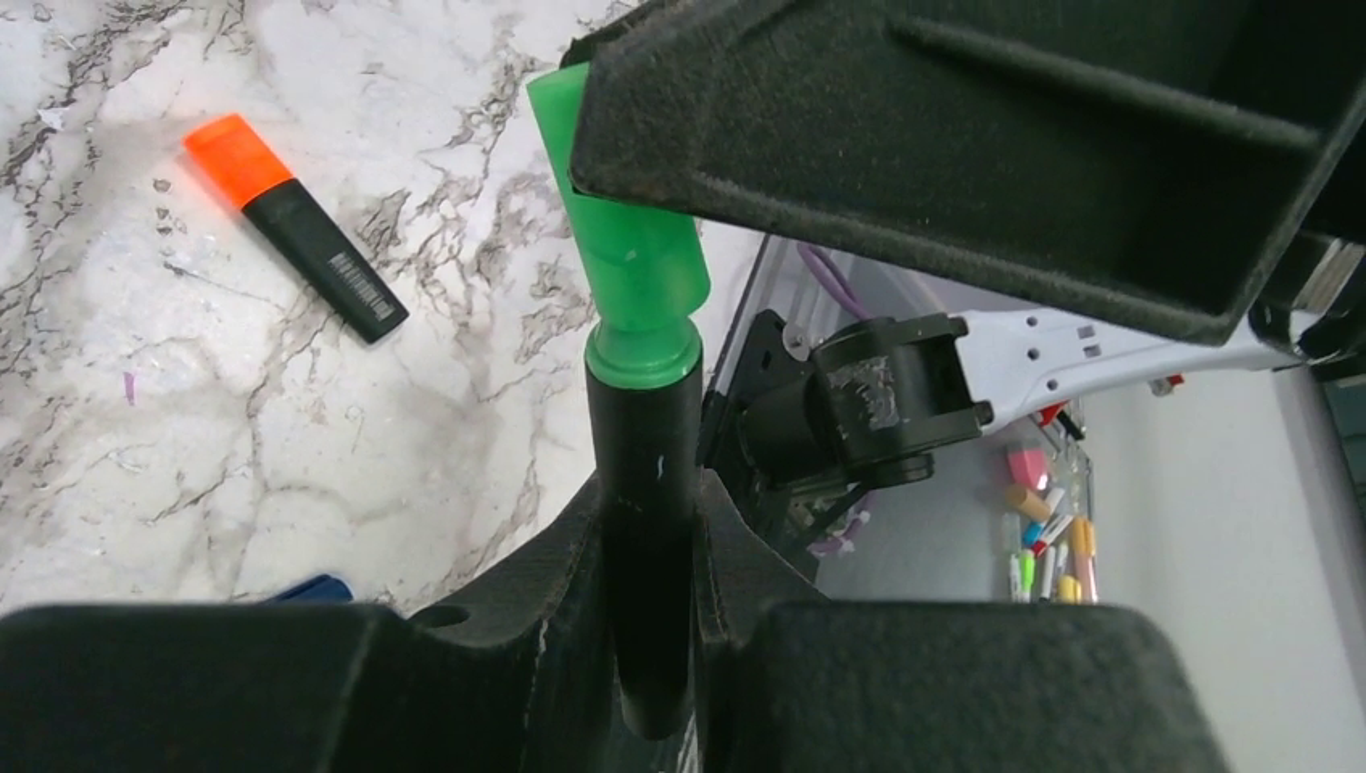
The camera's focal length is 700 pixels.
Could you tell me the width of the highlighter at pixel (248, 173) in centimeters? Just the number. 2.5
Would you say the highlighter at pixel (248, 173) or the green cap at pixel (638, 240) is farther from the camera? highlighter
